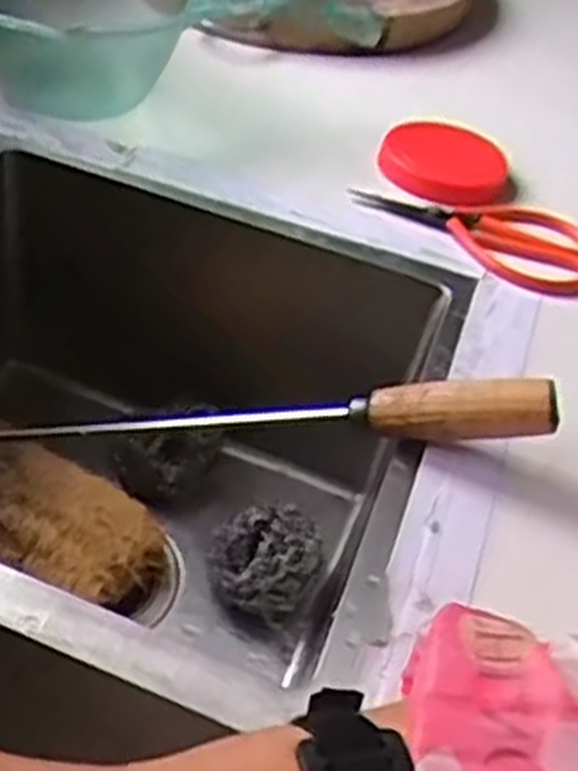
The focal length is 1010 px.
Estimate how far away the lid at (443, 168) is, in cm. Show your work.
Edges: (381, 140), (508, 183)
Actual size ≈ 9.4 cm
Apparent size = √((508 - 381)² + (183 - 140)²) = 134 px
Distance from the camera = focal length · actual size / apparent size = 1010 · 9.4 / 134 = 70.9 cm
